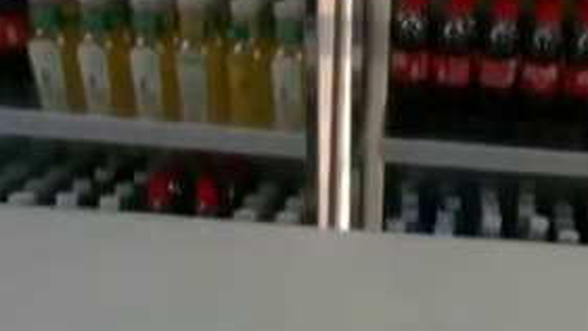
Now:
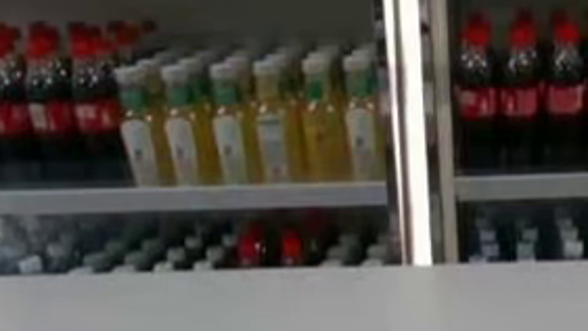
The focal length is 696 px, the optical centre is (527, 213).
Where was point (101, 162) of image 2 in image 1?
[4, 80]
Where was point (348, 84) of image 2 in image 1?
[277, 30]
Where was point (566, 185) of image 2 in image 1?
[493, 158]
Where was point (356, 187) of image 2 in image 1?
[278, 137]
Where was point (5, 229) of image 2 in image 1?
out of view
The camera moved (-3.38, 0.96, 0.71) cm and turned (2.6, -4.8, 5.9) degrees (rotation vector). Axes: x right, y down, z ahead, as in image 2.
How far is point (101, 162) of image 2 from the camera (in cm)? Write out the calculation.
In image 1: (4, 80)
Lens distortion: too large to triangulate
Depth by eye ≈ 114.1 cm
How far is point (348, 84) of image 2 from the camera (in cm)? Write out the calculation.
In image 1: (277, 30)
Lens distortion: small
With the camera's turn undone = (277, 30) rotated by (-2.6, 4.8, -5.9) degrees = (328, 90)
Disparity in x = 328 − 348 = -20 px
Pixels from centre = 328 − 527 = -199 px
Depth = (focal length × move right − pixels from centre × move ahead) ÷ disparity = (696 × (-3.38) − (-199) × 0.71) ÷ (-20) = (-2352.48 − (-141.29)) ÷ (-20) = -2211.19 ÷ (-20) = 110.6 cm
